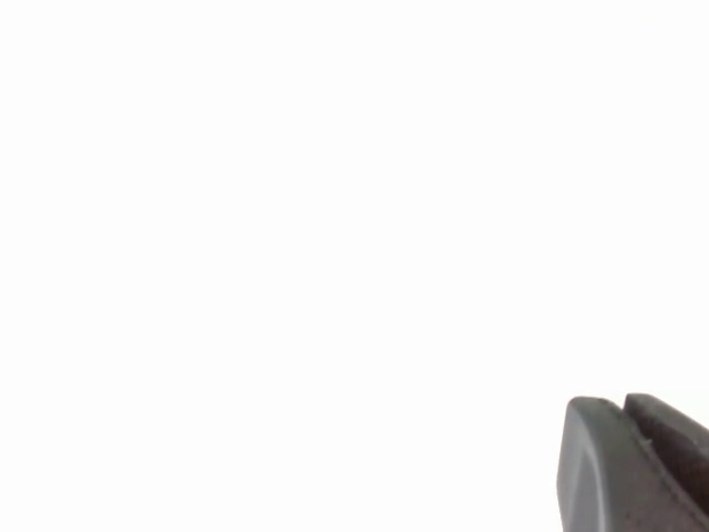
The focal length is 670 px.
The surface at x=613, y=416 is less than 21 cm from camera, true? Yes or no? Yes.
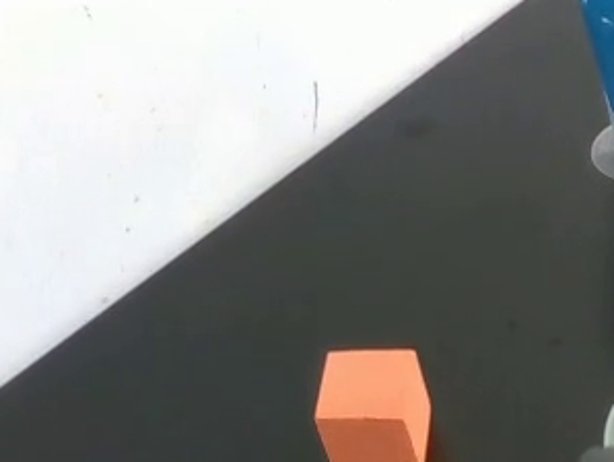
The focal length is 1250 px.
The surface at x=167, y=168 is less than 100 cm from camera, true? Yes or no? Yes.
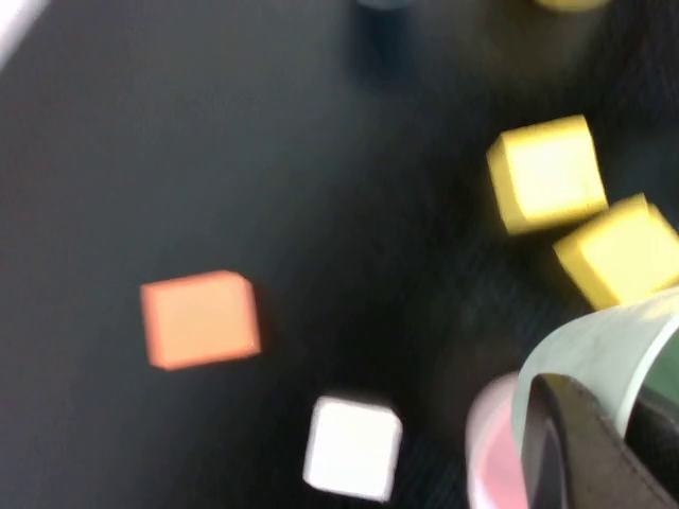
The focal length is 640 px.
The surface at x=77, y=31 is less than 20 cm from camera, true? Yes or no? No.
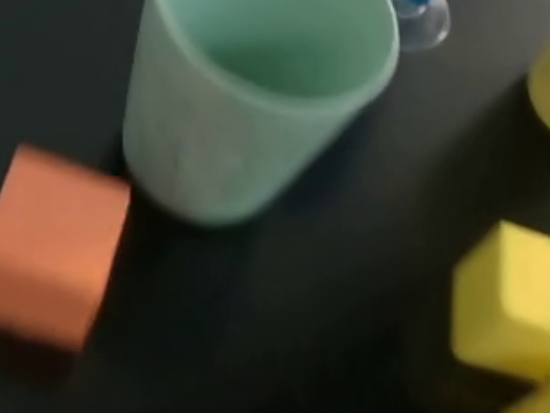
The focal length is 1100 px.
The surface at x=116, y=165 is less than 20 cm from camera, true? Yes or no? No.
